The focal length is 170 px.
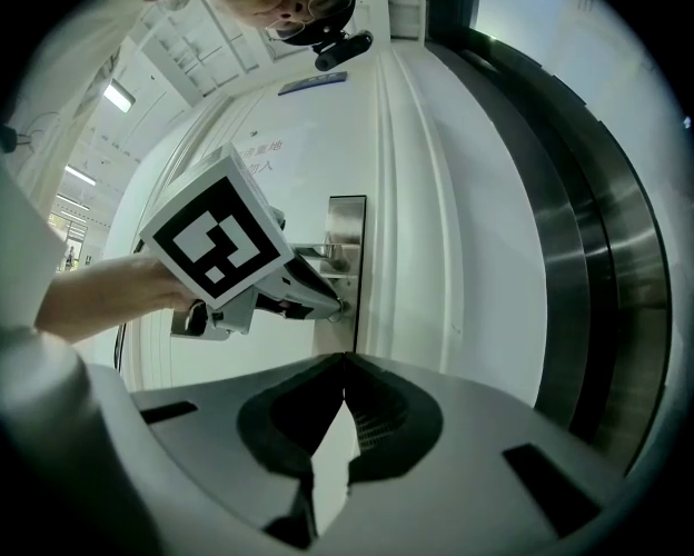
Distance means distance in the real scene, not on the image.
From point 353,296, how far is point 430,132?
328 millimetres

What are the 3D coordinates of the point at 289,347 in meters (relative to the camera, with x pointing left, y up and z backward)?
(0.095, -0.116, -0.261)

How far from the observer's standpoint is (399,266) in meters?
0.217

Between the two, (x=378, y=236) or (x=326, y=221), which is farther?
(x=326, y=221)

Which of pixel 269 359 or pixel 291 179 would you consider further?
pixel 291 179

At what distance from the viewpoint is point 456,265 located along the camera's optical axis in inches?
7.34

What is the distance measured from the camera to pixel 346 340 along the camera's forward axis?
0.239 meters

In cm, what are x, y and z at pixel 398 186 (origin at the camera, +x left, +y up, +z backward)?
(-8.2, 14.5, -24.0)

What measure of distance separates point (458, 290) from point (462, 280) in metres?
0.013

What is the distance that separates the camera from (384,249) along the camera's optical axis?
0.231m

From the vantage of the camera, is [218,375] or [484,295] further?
[218,375]

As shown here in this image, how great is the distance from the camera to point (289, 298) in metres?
0.136

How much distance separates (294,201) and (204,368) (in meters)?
0.423

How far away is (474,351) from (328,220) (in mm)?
311

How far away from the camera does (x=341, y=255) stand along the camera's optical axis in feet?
0.878

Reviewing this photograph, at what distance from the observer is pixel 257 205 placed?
7.3 cm

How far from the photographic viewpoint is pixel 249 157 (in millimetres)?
383

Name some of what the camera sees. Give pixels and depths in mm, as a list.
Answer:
- lock plate (348, 230): 276 mm
